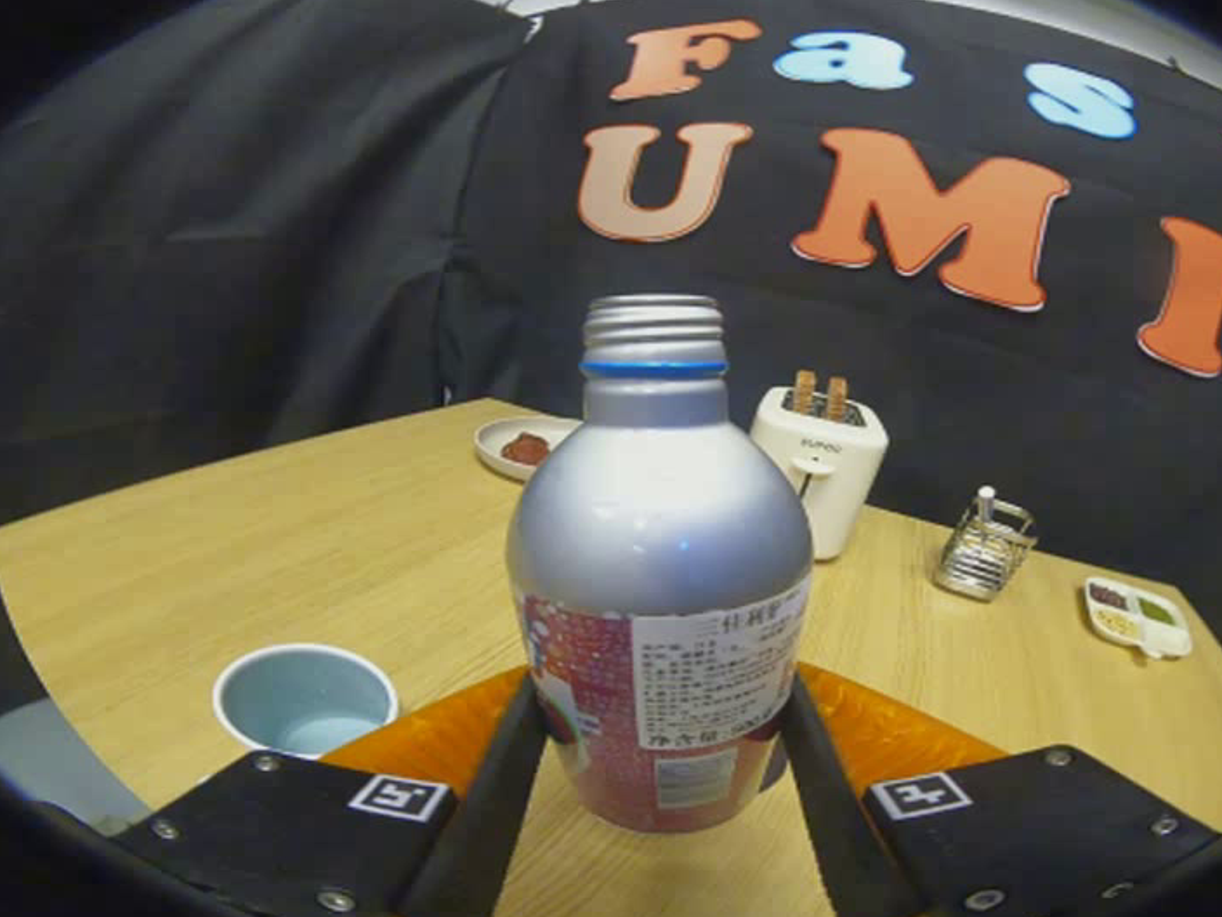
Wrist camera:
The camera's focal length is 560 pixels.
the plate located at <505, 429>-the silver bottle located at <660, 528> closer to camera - The silver bottle
